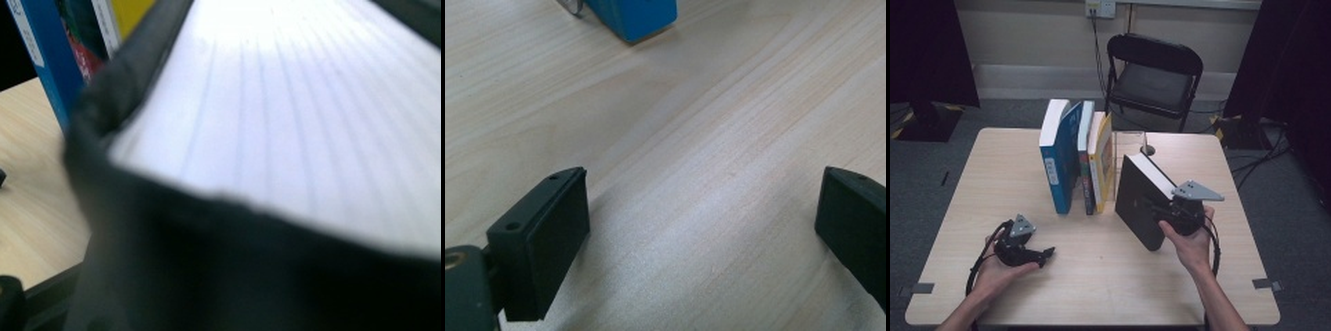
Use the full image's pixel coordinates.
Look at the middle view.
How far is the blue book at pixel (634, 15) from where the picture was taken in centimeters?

13.4 centimetres

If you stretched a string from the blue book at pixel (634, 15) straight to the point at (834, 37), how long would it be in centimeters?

10.1 centimetres

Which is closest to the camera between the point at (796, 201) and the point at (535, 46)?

the point at (796, 201)

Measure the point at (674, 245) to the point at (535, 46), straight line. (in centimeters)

12.0 centimetres

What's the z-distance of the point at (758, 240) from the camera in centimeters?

10.2 centimetres

